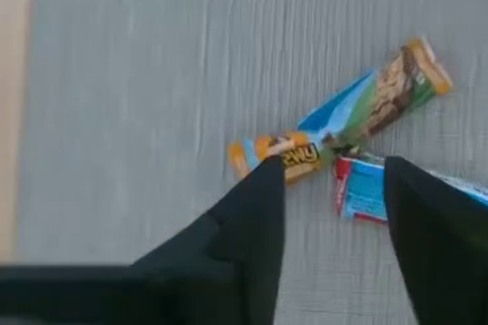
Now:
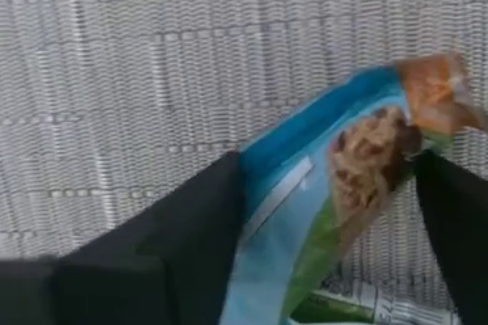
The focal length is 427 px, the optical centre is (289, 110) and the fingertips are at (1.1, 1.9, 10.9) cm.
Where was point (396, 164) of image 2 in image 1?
[402, 97]
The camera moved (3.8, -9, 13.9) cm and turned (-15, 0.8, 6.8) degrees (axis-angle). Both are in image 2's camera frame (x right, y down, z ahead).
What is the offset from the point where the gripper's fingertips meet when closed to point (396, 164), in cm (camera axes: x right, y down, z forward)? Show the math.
Match in image 1: (402, 97)
Lens distortion: small
Without the rotation = (402, 97) rotated by (15, -0.8, -6.8) degrees = (392, -32)
Shift in y = -32 - 164 = -196 px
Pixels from centre = -32 - 110 = -142 px
Depth = (focal length · move down - pixels from centre · move ahead) / shift = (427 · (-9) - (-142) · 13.9) / (-196) = (-3843 - (-1973.8)) / (-196) = -1869.2 / (-196) = 9.5 cm
Right of the camera = (x - centre x) · depth / focal length = (396 - 289) · 9.5 / 427 = 2.4 cm
Down from the camera = (y - centre y) · depth / focal length = (164 - 110) · 9.5 / 427 = 1.2 cm
From the fingertips = (right, down, depth) - fingertips = (2.4, 1.2, 9.5) - (1.1, 1.9, 10.9) = (1.3, -0.7, -1.4) cm
Between the fingers? maybe
